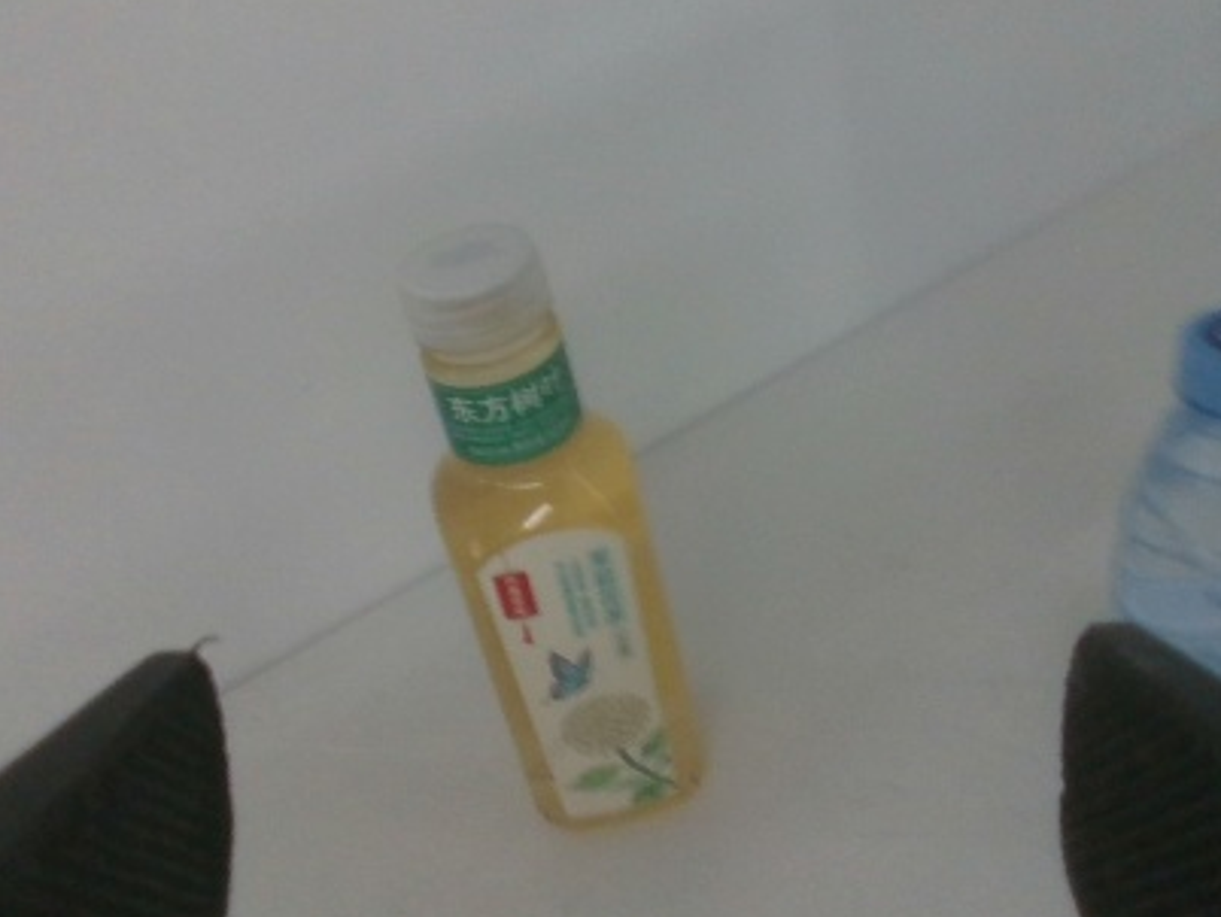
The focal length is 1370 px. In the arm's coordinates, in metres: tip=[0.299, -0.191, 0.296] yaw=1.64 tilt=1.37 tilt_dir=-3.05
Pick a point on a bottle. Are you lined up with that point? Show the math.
Bottle: pixel (536, 496)
Going straight down, the gripper lands: below the picture
Offset right in the picture ≈ -0.046 m
Offset up in the picture ≈ 0.220 m
Picture right, in the arm's axes = (cos(yaw), sin(yaw)) = (cos(1.64), sin(1.64)) = (-0.069, 0.998)
Picture up, in the arm's axes = (-sin(yaw), cos(yaw)) = (-0.998, -0.069)
Move = offset right * picture right + offset up * picture up = -0.046 * (-0.069, 0.998) + 0.220 * (-0.998, -0.069) = (-0.216, -0.061) m
Goal = tip + move = (0.299, -0.191) + (-0.216, -0.061) = (0.083, -0.252) m
Length of the move = sqrt((-0.216)^2 + (-0.061)^2) = 0.224 m
Lined up (within 0.02 m)? 0.224 >= 0.02, so no
